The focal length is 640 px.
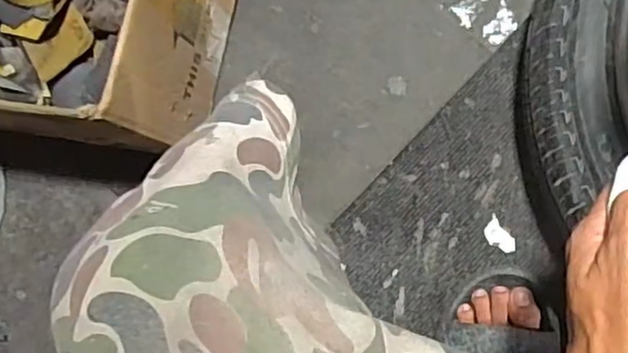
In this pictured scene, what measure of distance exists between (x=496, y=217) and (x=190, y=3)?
35.0 centimetres

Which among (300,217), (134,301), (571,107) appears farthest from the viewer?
(571,107)

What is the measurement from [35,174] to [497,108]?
503 millimetres

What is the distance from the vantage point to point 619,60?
484 mm

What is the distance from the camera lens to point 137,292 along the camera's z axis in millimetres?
253

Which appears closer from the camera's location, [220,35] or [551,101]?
[551,101]

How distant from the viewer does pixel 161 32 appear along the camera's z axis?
55.3 cm

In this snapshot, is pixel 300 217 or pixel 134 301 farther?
pixel 300 217

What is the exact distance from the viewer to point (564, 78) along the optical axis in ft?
1.638

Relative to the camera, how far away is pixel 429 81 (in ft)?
2.149

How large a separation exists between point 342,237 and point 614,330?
0.395 metres

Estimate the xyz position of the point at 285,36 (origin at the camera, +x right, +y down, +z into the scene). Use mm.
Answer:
(-27, -146, 694)

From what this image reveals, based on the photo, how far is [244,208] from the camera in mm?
290

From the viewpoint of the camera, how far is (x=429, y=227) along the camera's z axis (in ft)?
2.094

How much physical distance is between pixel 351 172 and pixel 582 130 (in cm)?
25.1

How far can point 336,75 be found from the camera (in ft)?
2.230

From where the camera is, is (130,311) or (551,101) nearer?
(130,311)

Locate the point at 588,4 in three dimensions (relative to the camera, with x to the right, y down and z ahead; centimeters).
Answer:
(21.8, -13.6, 50.1)

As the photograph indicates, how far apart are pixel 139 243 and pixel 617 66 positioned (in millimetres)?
393

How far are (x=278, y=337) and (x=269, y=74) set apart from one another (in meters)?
0.459

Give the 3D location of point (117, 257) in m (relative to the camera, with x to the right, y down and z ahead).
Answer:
(-0.076, 0.032, 0.260)

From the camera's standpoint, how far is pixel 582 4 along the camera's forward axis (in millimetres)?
502

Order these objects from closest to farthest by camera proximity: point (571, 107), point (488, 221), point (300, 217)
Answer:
point (300, 217), point (571, 107), point (488, 221)
